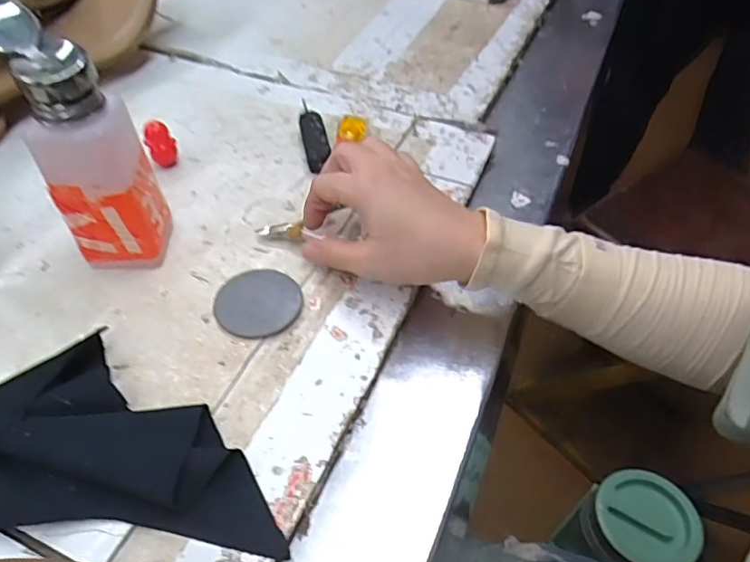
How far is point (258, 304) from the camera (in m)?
0.364
